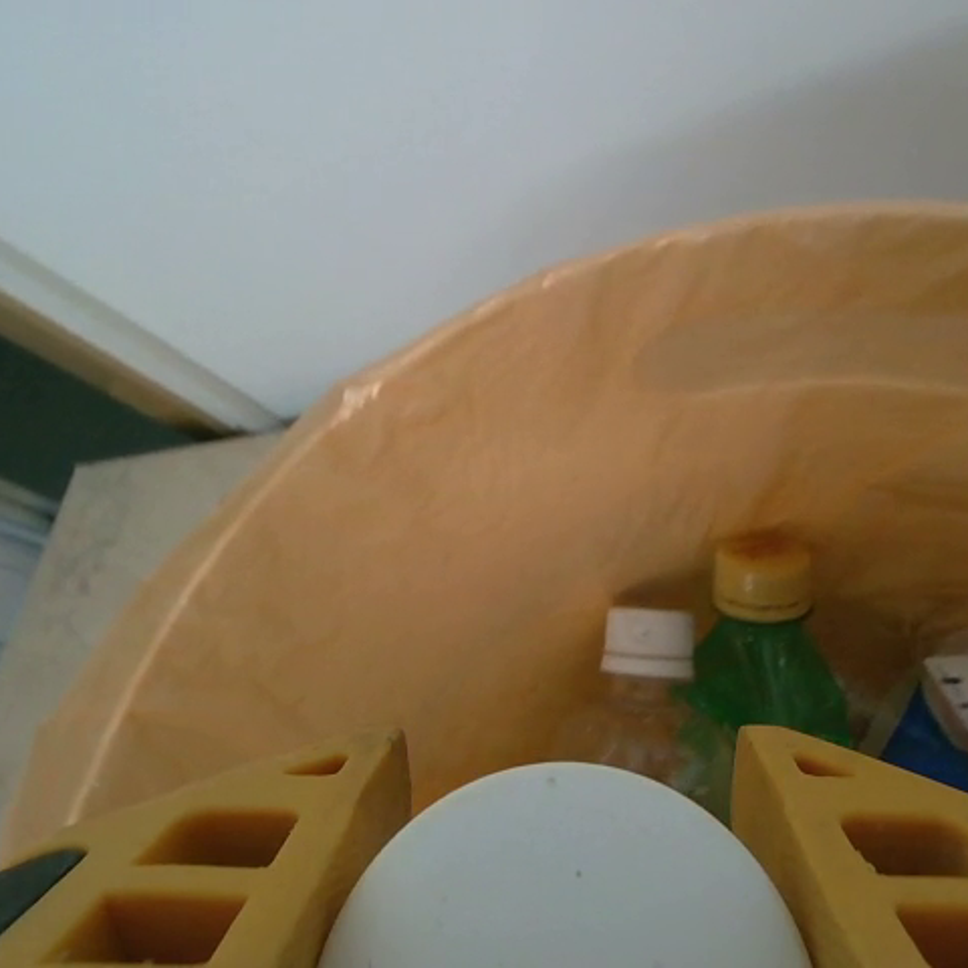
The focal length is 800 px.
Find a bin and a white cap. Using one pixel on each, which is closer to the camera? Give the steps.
Bin: pixel (948, 392), depth ≈ 17.2 cm
White cap: pixel (648, 640), depth ≈ 25.8 cm
Comparison: 17.2 < 25.8
Closer to the camera: bin
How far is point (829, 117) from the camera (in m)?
0.357
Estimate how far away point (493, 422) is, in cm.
19.5
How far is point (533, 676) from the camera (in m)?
0.274
